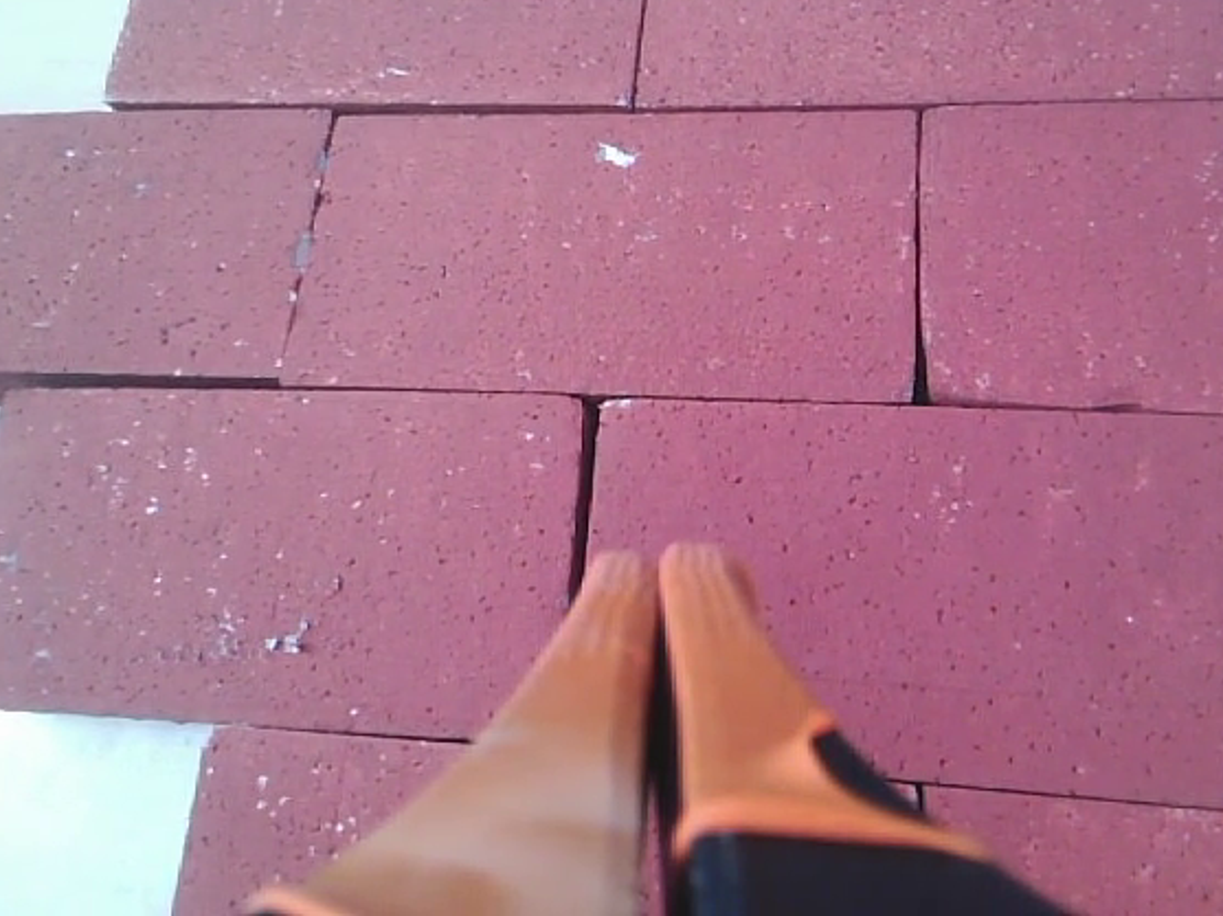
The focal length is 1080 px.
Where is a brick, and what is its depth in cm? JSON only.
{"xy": [1030, 598], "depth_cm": 34.8}
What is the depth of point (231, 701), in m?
0.38
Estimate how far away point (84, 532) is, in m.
0.41
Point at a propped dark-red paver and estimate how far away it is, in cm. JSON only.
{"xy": [343, 563], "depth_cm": 39.0}
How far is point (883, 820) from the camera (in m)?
0.07
